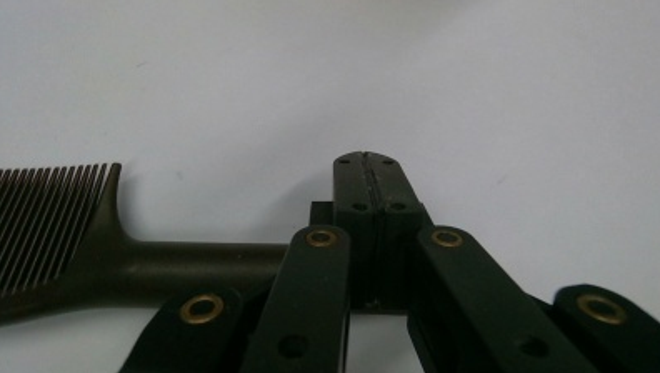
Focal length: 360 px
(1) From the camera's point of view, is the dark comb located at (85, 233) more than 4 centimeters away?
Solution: yes
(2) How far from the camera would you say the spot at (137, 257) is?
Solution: I'd say 9.0 centimeters.
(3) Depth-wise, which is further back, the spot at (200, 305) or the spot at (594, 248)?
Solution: I'd go with the spot at (594, 248).
